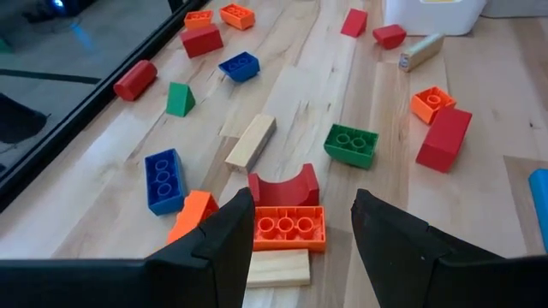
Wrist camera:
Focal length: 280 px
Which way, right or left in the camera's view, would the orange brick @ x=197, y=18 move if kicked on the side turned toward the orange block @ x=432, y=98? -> Left.
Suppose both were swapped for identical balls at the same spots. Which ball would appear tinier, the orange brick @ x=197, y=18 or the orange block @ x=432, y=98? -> The orange brick.
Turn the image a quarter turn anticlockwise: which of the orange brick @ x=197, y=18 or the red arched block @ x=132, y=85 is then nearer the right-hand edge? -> The red arched block.
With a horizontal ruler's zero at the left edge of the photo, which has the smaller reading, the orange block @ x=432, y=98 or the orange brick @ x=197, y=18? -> The orange brick.
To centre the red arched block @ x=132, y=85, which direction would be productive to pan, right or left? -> Left.
